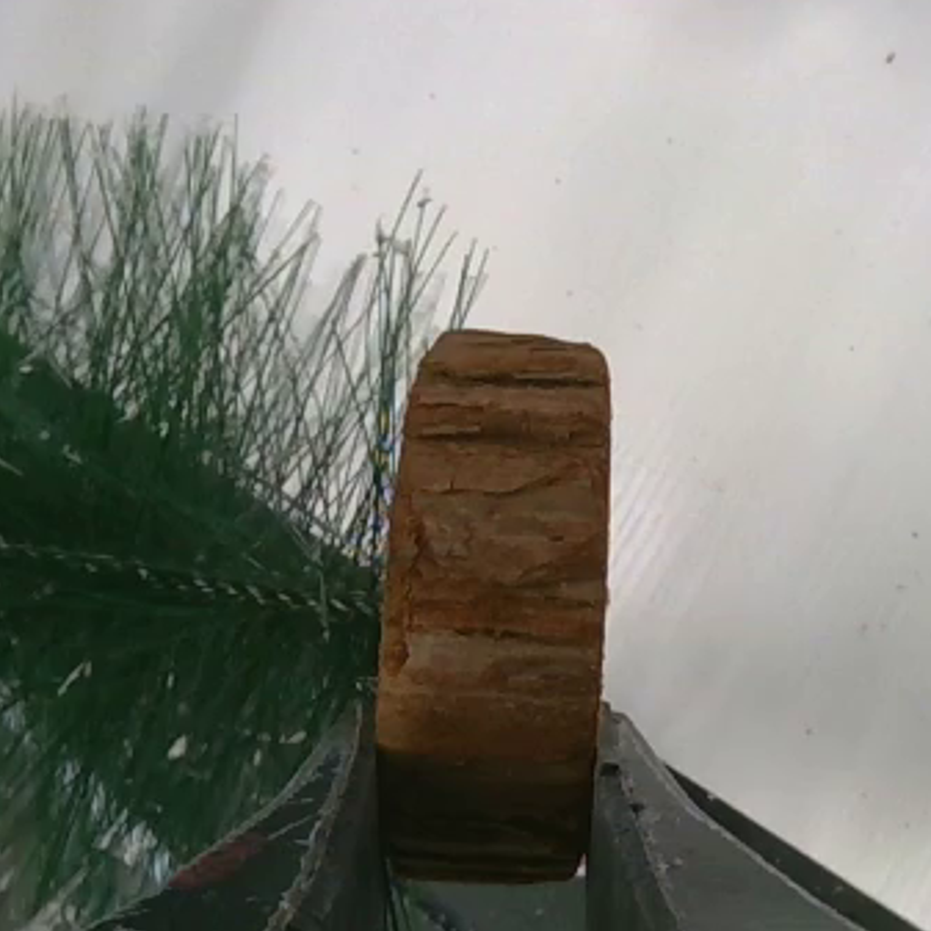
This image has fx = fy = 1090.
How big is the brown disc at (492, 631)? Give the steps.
Real size ≈ 6.9 cm
Edges: (476, 879), (513, 336)
Apparent size = √((513 − 476)² + (879 − 336)²) = 544 px
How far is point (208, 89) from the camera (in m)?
0.53
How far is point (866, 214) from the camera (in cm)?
34.5
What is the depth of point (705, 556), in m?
0.35
